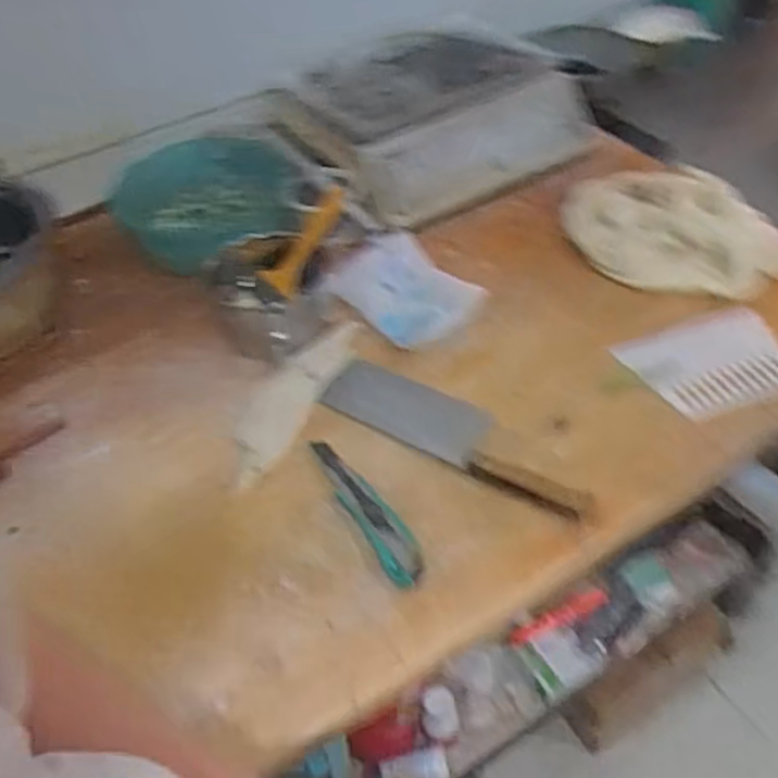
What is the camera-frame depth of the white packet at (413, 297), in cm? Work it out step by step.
Edges: (351, 254), (454, 331)
Physical span parallel to the image plane ≈ 14.0 cm
Span in the image = √((454 - 351)² + (331 - 254)²) = 129 px
Focal length ≈ 830 px
Distance = focal length · physical span / span in the image = 830 · 14.0 / 129 = 90.1 cm
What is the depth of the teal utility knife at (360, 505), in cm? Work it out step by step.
Edges: (321, 441), (415, 585)
Physical span parallel to the image plane ≈ 14.8 cm
Span in the image = √((415 - 321)² + (585 - 441)²) = 172 px
Distance = focal length · physical span / span in the image = 830 · 14.8 / 172 = 71.4 cm
